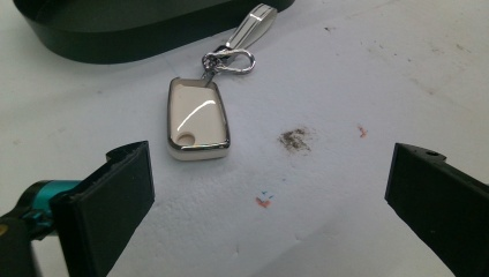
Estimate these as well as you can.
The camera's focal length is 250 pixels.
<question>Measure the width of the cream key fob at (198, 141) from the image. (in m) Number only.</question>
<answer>0.040</answer>
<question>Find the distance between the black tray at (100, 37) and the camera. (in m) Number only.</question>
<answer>0.193</answer>
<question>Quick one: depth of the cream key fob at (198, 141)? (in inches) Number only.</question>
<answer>6.4</answer>
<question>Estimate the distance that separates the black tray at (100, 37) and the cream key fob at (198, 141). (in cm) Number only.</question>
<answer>11.9</answer>
